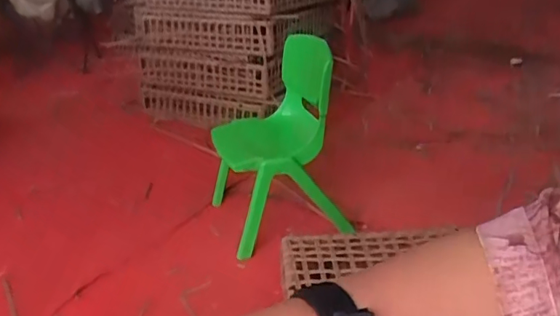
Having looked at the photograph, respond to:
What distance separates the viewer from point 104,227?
1650 mm

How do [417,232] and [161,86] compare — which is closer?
[417,232]

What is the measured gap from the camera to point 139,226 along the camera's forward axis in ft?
5.350

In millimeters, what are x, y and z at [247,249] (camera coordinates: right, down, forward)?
(-84, 237, 1401)

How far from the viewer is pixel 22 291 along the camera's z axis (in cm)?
132.5

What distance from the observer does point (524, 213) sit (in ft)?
1.048

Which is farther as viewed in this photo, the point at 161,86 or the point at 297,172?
the point at 161,86

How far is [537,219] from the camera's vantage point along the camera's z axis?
1.018 ft

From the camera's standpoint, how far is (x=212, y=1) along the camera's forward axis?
2069 mm

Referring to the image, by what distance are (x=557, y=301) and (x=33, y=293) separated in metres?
1.309

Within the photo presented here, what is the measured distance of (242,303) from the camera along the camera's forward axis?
1.285m

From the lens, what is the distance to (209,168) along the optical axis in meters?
1.796

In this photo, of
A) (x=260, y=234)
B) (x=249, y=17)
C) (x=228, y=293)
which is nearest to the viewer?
(x=228, y=293)

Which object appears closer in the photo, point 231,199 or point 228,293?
point 228,293

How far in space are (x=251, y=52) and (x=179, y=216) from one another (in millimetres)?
772

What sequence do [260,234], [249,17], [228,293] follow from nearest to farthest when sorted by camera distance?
[228,293]
[260,234]
[249,17]

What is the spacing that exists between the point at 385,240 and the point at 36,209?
1.101 m

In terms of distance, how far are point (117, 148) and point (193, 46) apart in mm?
526

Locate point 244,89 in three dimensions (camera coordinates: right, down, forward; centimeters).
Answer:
(-13.9, -26.8, 212.5)

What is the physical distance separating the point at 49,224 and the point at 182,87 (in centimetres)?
80.5

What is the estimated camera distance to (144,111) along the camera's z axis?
2333mm

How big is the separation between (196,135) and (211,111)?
14.2 centimetres

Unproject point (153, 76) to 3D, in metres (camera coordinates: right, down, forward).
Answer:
(-0.530, -0.342, 2.249)
